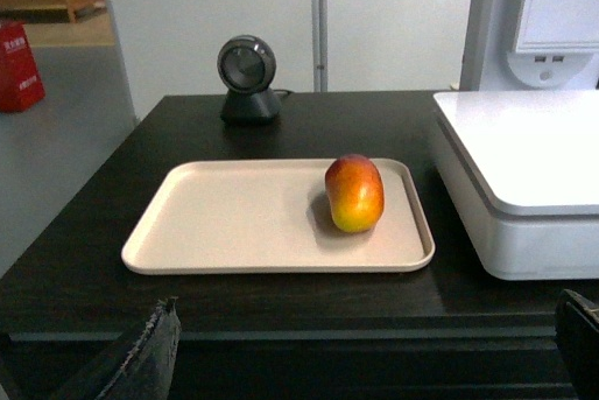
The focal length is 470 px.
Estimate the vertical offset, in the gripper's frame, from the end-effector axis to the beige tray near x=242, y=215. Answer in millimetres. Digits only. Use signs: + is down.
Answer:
210
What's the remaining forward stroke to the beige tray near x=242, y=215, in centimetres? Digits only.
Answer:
36.8
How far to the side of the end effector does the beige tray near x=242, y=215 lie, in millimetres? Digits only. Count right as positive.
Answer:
-97
